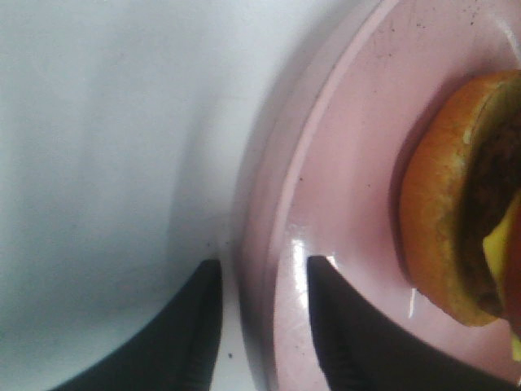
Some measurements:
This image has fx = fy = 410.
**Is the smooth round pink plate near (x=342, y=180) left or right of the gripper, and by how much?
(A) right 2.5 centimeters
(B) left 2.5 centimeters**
(A)

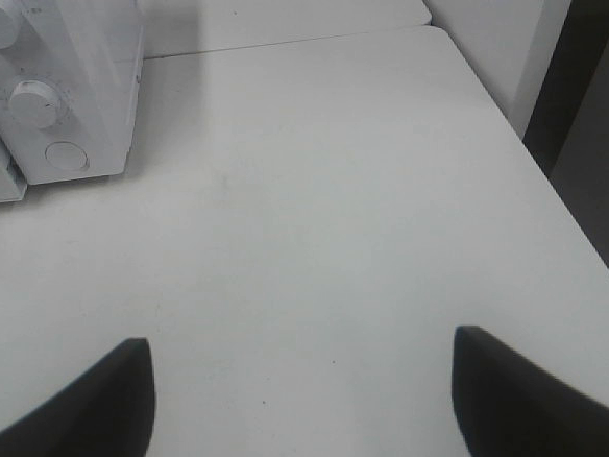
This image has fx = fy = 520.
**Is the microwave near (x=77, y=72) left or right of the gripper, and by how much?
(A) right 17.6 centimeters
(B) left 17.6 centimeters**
(B)

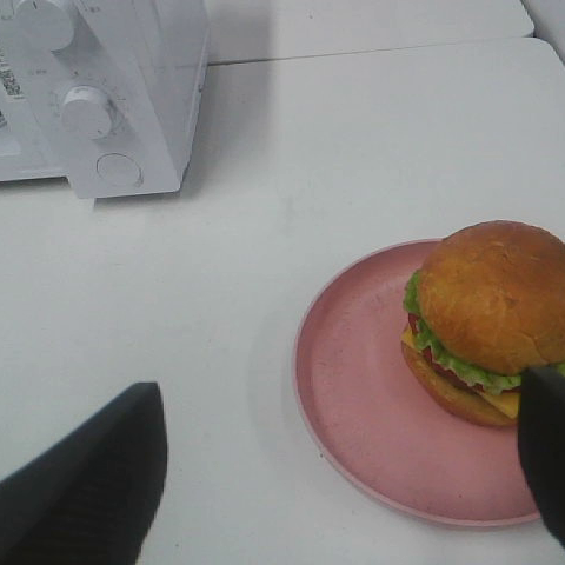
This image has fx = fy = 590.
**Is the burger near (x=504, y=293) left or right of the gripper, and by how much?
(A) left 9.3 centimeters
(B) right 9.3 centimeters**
(B)

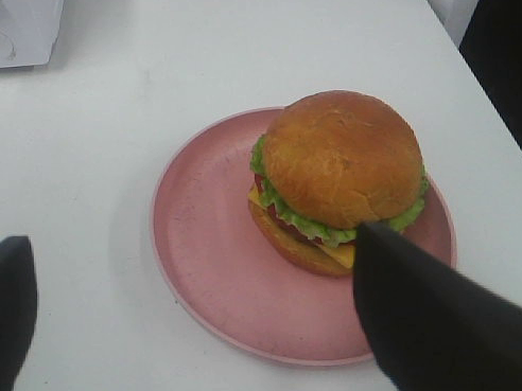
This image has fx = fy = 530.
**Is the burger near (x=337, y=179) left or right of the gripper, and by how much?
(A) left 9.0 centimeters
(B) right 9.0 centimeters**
(B)

